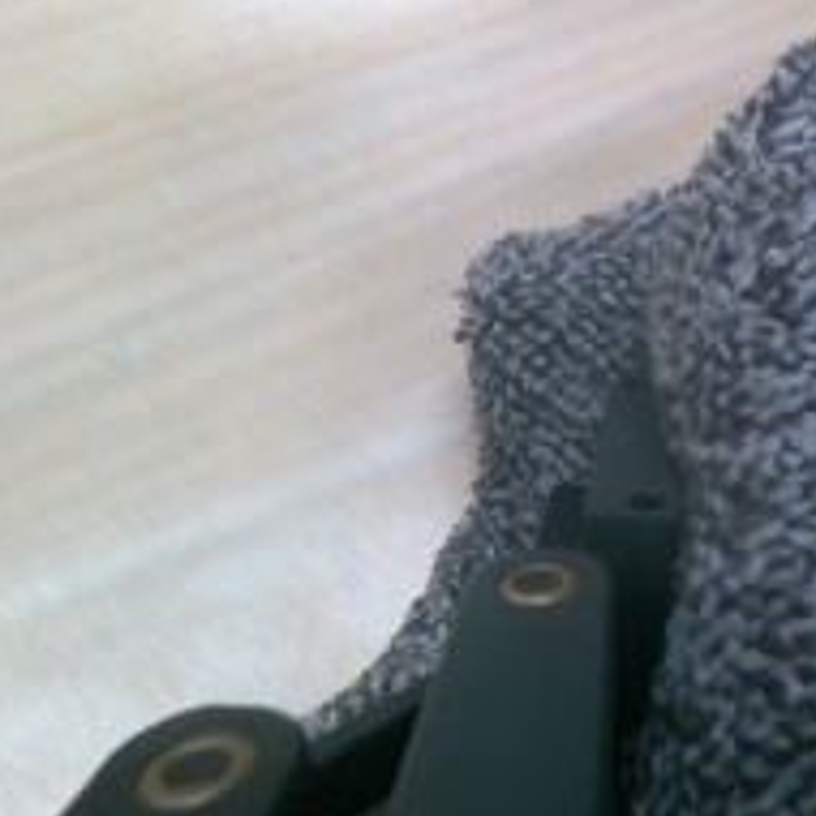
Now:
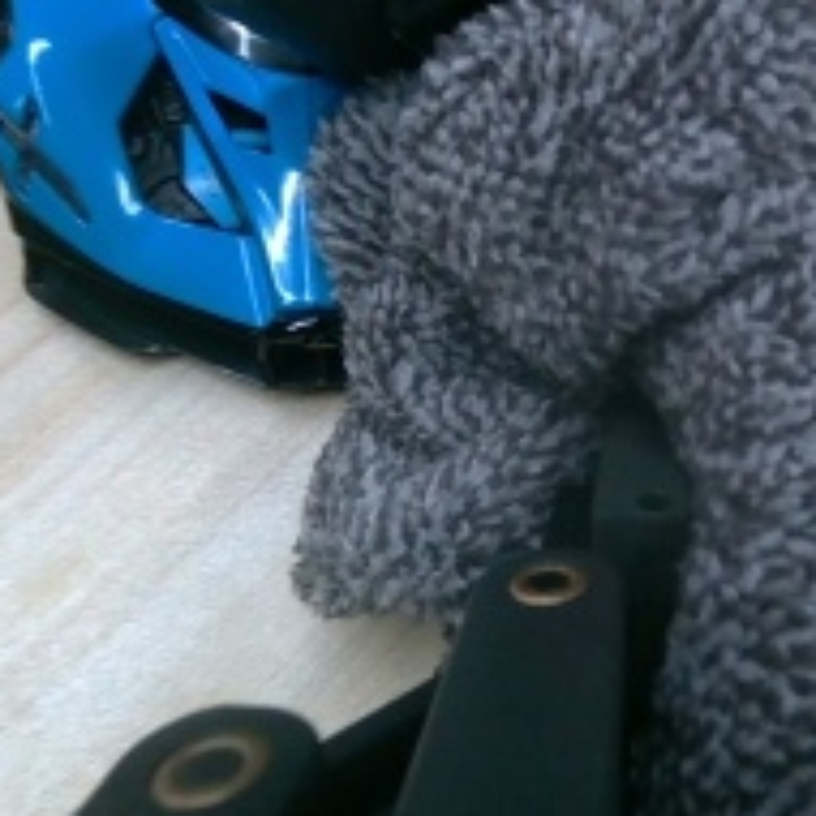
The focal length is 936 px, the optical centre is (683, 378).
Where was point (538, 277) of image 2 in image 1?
moved
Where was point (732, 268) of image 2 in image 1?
moved
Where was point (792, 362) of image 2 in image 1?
moved
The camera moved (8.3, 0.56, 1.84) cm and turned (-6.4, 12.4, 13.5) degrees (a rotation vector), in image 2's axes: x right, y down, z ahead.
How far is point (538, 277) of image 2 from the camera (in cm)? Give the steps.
Match in image 1: it moved, so can't triangulate
Depth by eye ~ 8.0 cm
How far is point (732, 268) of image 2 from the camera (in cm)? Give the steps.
Match in image 1: it moved, so can't triangulate
Depth by eye ~ 7.5 cm
